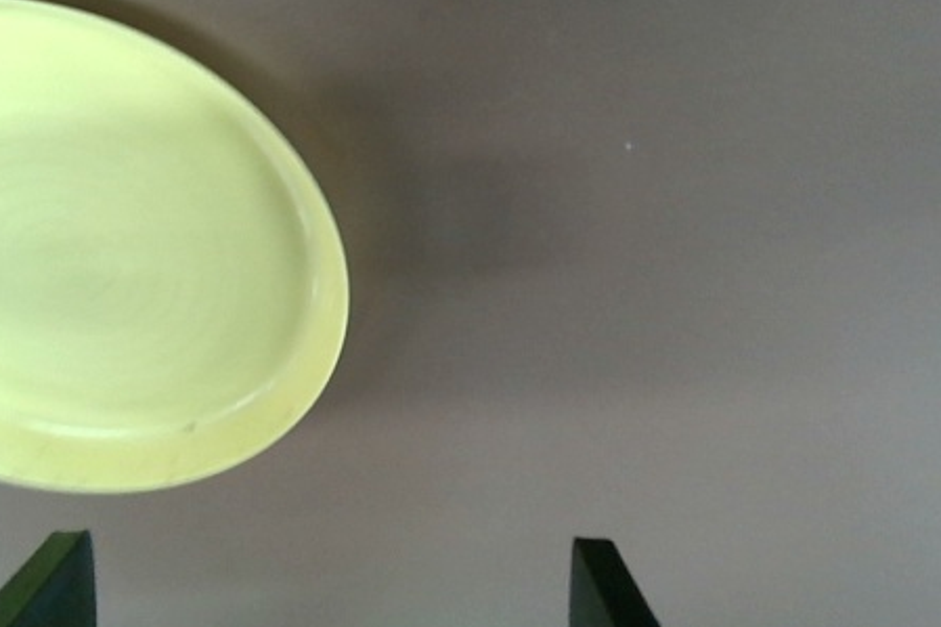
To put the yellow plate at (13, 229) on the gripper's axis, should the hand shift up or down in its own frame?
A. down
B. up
B. up
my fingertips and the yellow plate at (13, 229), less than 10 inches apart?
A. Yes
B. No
A. Yes
